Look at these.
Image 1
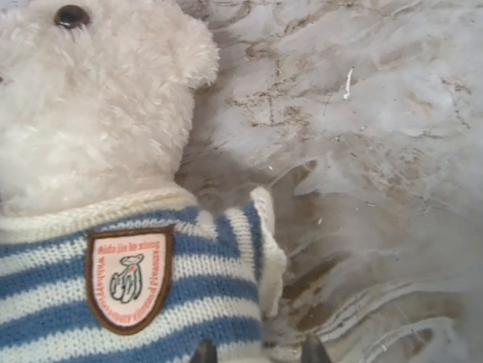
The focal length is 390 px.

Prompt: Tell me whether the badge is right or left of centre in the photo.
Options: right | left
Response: left

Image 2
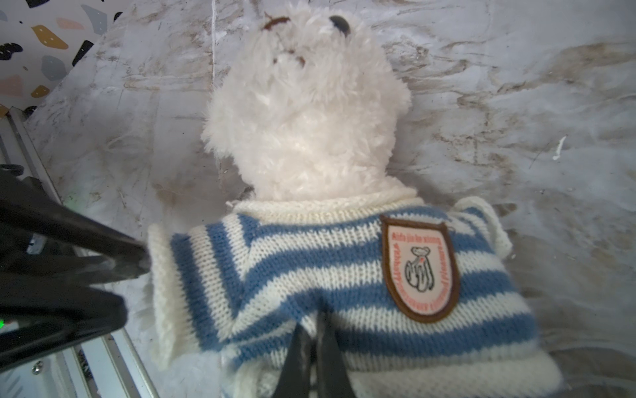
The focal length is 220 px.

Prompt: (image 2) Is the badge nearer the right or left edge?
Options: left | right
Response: right

